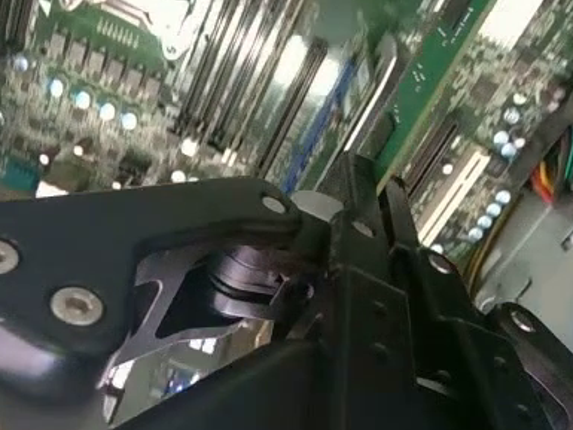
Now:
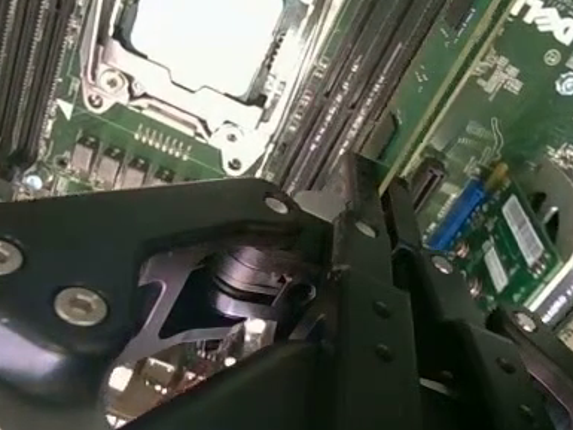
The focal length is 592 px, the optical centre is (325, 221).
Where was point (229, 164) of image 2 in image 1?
[168, 50]
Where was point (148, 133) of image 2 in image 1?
[106, 25]
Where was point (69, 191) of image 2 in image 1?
[49, 76]
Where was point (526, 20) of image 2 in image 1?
out of view
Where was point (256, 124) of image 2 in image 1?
[185, 15]
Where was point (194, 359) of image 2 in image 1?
hidden
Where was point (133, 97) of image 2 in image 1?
out of view
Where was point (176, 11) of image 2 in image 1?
out of view
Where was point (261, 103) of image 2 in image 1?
out of view
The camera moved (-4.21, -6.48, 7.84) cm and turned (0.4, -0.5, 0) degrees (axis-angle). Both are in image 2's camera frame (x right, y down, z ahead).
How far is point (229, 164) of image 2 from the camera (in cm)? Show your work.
In image 1: (168, 50)
Lens distortion: small
Without the rotation = (168, 50) rotated by (-0.4, 0.5, 0) degrees = (174, 55)
Shift in y = 55 - 164 = -109 px
Pixels from centre = 55 - 221 = -166 px
Depth = (focal length × move down - pixels from centre × move ahead) / shift = (592 × (-6.48) - (-166) × 7.84) / (-109) = (-3836.16 - (-1301.44)) / (-109) = -2534.72 / (-109) = 23.3 cm
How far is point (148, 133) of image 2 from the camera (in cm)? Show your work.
In image 1: (106, 25)
Lens distortion: small
Without the rotation = (106, 25) rotated by (-0.4, 0.5, 0) degrees = (112, 30)
Shift in y = 30 - 133 = -103 px
Pixels from centre = 30 - 221 = -191 px
Depth = (focal length × move down - pixels from centre × move ahead) / shift = (592 × (-6.48) - (-191) × 7.84) / (-103) = (-3836.16 - (-1497.44)) / (-103) = -2338.72 / (-103) = 22.7 cm
